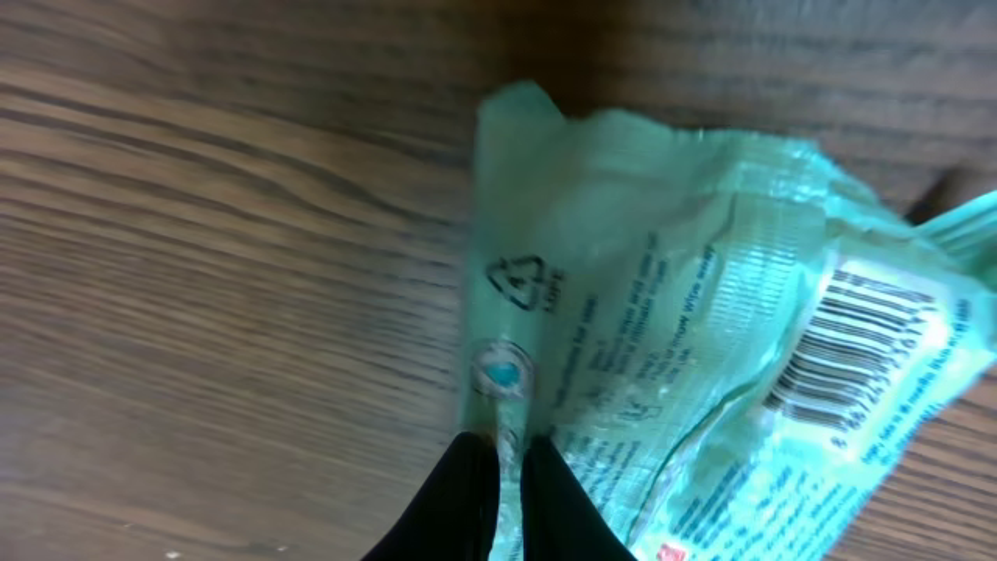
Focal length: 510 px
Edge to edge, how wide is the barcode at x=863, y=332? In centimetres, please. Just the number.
1.4
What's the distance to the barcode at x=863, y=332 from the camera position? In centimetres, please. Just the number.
6.9
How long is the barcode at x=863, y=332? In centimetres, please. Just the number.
2.4
